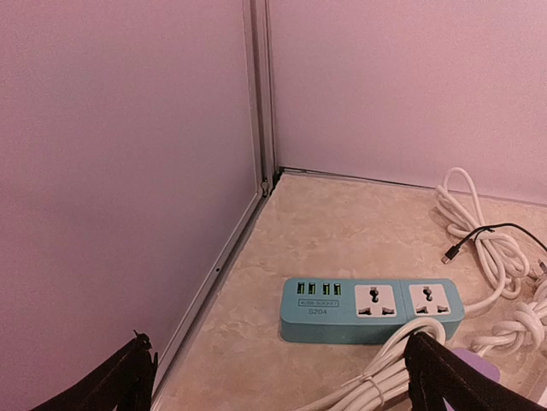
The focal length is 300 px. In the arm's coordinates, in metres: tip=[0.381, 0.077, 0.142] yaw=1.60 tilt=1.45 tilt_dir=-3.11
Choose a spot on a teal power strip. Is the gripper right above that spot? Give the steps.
Teal power strip: at (372, 308)
Going straight down, the gripper lands: below the picture
Gap right in the picture: about 0.075 m
Gap up in the picture: about 0.093 m
Picture right, in the arm's axes = (cos(yaw), sin(yaw)) = (cos(1.60), sin(1.60)) = (-0.029, 1.000)
Picture up, in the arm's axes = (-sin(yaw), cos(yaw)) = (-1.000, -0.029)
Move = gap right * picture right + gap up * picture up = 0.075 * (-0.029, 1.000) + 0.093 * (-1.000, -0.029) = (-0.095, 0.072) m
New position = tip + move = (0.381, 0.077) + (-0.095, 0.072) = (0.286, 0.149) m
Length of the move = sqrt((-0.095)^2 + 0.072^2) = 0.119 m
Lined up (within 0.02 m)? 0.119 >= 0.02, so no
